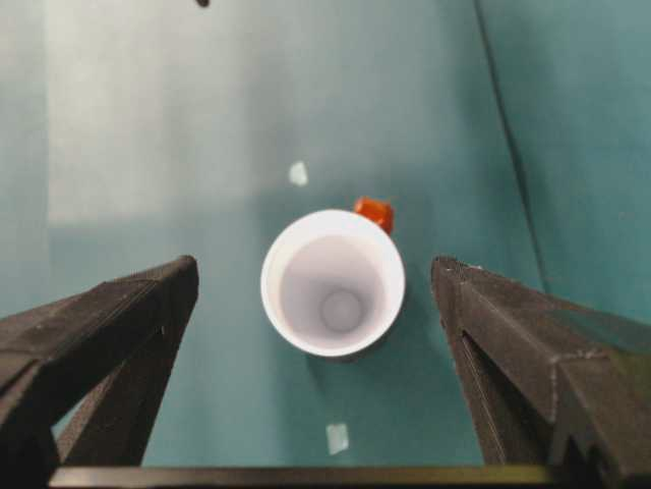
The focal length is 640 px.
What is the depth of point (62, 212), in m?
0.465
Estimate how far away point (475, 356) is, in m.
0.105
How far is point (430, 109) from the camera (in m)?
0.465
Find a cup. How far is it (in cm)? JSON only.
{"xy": [333, 270], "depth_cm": 40.0}
